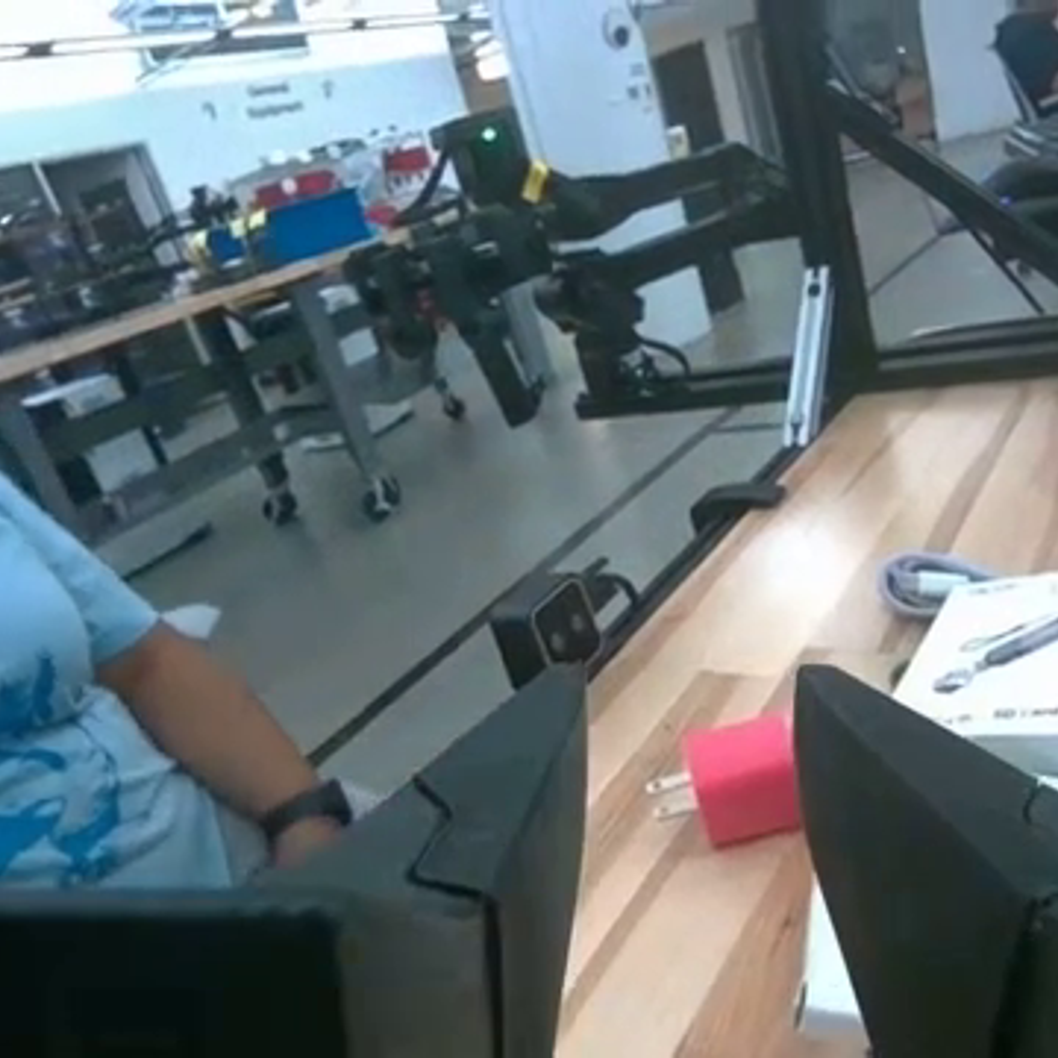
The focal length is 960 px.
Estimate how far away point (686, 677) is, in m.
0.463
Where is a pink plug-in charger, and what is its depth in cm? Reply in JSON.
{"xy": [739, 759], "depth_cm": 34.1}
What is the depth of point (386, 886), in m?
0.059
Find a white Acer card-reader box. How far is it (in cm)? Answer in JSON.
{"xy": [1047, 662], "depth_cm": 31.9}
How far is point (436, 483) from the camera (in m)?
3.753
